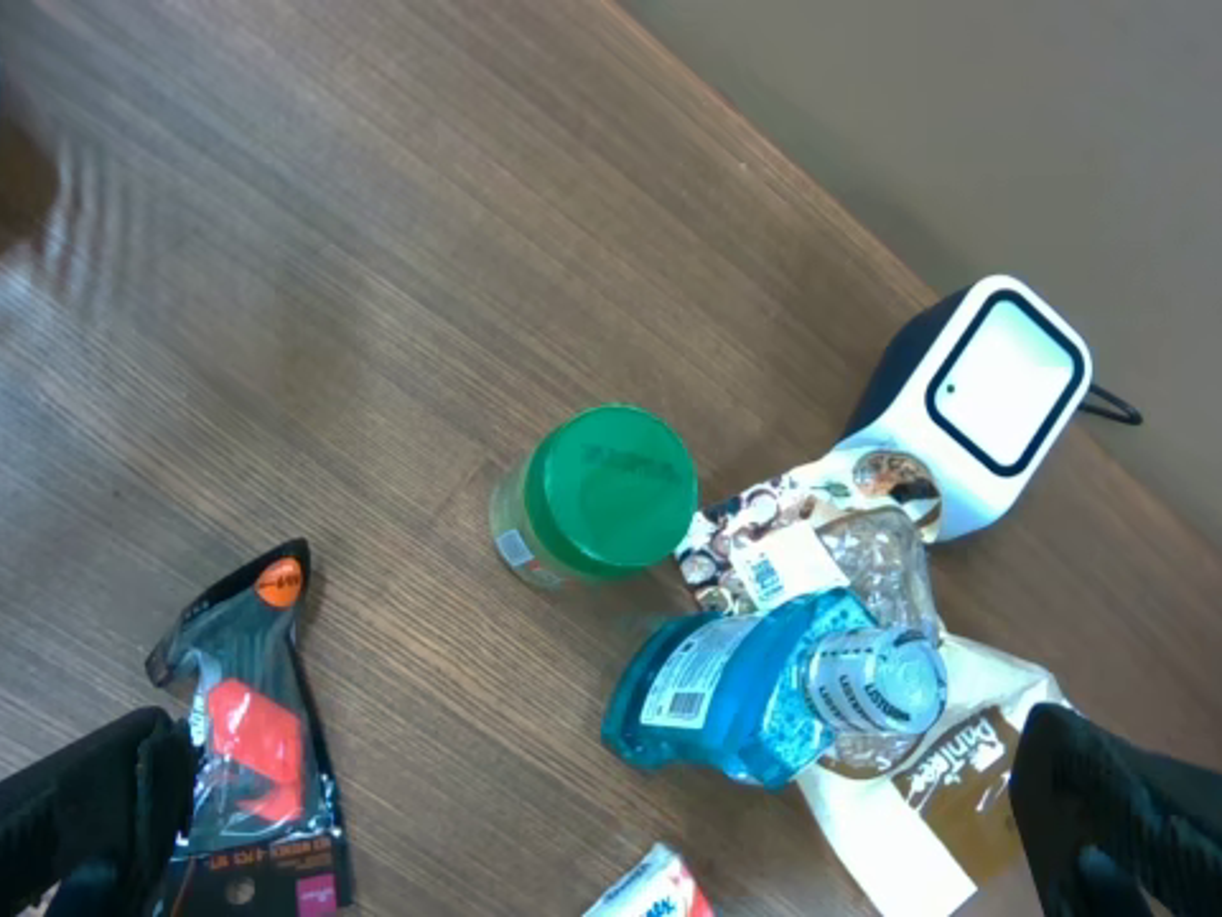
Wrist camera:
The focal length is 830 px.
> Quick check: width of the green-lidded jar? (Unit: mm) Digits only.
62
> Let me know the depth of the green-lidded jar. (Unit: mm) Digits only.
316
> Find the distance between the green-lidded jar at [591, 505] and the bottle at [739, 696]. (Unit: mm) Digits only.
88
